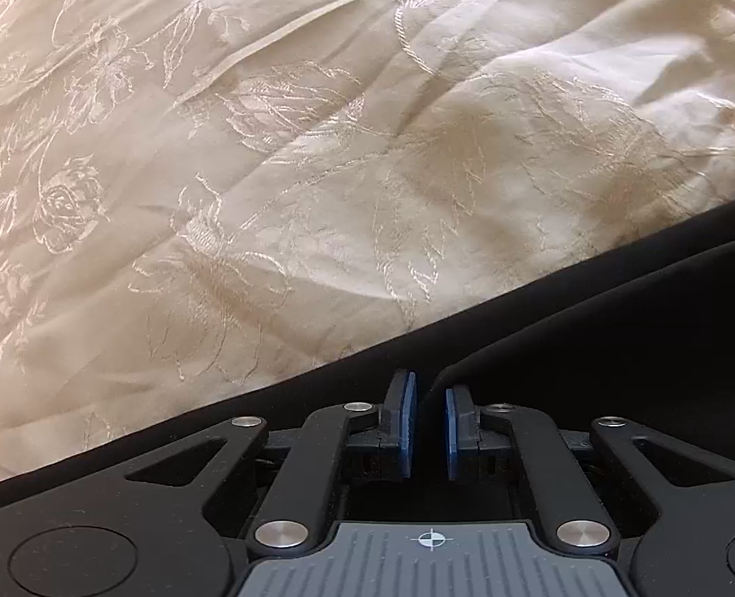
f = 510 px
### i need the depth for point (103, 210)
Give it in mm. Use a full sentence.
From where the picture was taken, point (103, 210) is about 216 millimeters away.

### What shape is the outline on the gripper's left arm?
Roughly circular

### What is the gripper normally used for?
Grasping and holding objects

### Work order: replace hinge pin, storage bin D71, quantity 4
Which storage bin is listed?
The storage bin listed is D71.

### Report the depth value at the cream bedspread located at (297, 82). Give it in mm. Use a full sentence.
The cream bedspread located at (297, 82) has a depth from the camera of 205 millimeters.

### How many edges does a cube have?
A cube has 12 edges.

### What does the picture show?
A black two-jawed gripper with blue pads is in front of black fabric and a shiny cream cloth with embroidered flowers.

